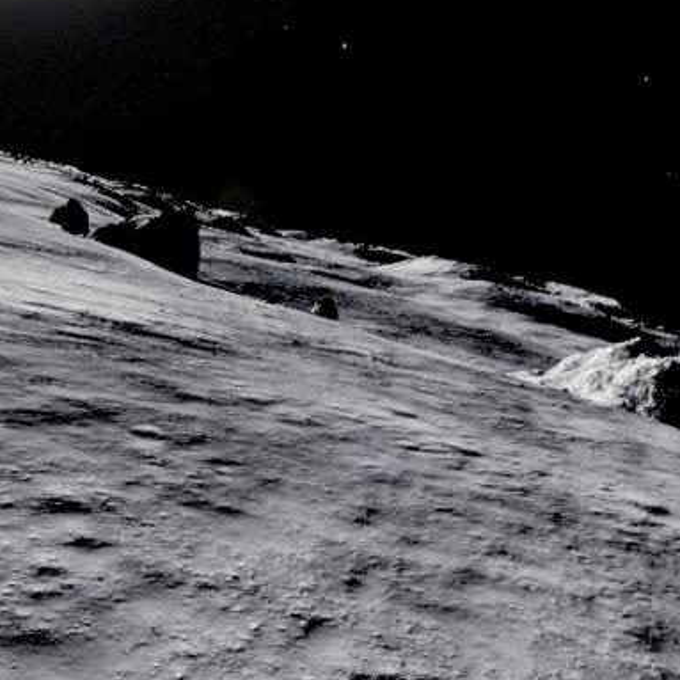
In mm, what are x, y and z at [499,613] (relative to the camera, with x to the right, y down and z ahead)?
(2510, 4380, 9567)

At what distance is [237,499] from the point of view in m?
10.5

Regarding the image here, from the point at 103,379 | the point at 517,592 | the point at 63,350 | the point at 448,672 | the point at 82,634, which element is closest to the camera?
the point at 82,634

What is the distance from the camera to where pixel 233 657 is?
6.73 m

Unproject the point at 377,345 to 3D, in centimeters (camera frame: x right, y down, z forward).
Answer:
(205, 30, 3401)

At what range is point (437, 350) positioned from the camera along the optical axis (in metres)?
77.2

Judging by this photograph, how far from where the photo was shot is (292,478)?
12.2 m

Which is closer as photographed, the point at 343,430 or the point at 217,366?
the point at 343,430

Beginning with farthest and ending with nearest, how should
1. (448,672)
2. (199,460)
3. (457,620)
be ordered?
(199,460), (457,620), (448,672)

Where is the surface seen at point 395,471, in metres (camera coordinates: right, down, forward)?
(1.30, 3.28, 14.54)

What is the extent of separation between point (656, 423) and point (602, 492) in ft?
67.3

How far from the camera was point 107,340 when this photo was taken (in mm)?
18539

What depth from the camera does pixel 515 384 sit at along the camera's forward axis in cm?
3404

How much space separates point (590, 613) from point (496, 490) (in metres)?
4.96

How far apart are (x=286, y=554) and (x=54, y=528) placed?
140 inches

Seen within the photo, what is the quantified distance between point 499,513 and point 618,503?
5.64 m

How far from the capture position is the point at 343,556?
9747 millimetres

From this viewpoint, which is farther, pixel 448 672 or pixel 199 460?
pixel 199 460

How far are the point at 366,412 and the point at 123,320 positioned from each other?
34.3 feet

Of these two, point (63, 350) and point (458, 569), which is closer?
point (458, 569)

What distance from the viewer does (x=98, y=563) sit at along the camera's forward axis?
24.8 ft

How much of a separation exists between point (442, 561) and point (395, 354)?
72.9ft

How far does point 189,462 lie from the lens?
1140 centimetres
